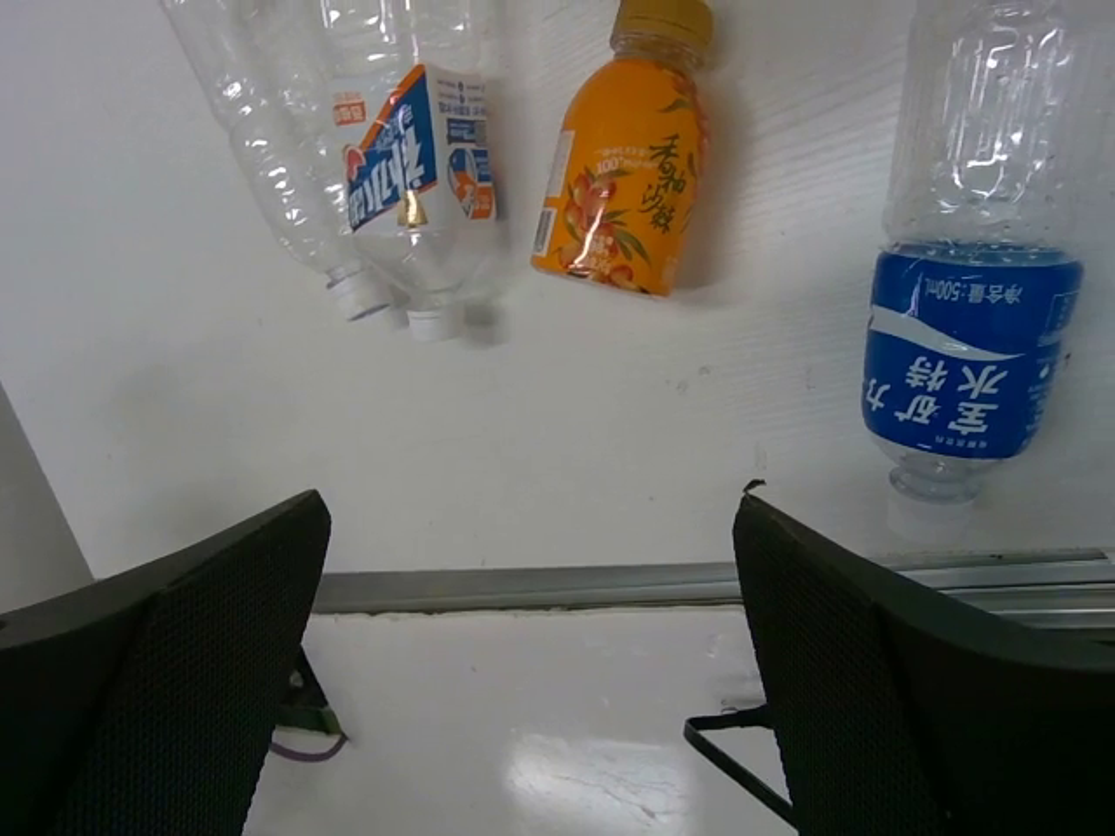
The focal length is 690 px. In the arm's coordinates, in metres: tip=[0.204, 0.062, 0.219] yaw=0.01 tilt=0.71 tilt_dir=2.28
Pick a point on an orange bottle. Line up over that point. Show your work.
Orange bottle: pixel (633, 147)
Going straight down, the gripper lands at: (764, 326)
Gap right in the image ~ -0.044 m
Gap up in the image ~ 0.077 m
Image right, in the arm's axes = (cos(yaw), sin(yaw)) = (cos(0.01), sin(0.01)) = (1.000, 0.010)
Image up, in the arm's axes = (-sin(yaw), cos(yaw)) = (-0.010, 1.000)
Move = gap right * image right + gap up * image up = -0.044 * (1.000, 0.010) + 0.077 * (-0.010, 1.000) = (-0.045, 0.077) m
Goal = tip + move = (0.204, 0.062) + (-0.045, 0.077) = (0.159, 0.139) m
Length of the move = sqrt((-0.045)**2 + 0.077**2) = 0.089 m
Lined up already (within 0.02 m)? 0.089 >= 0.02, so no
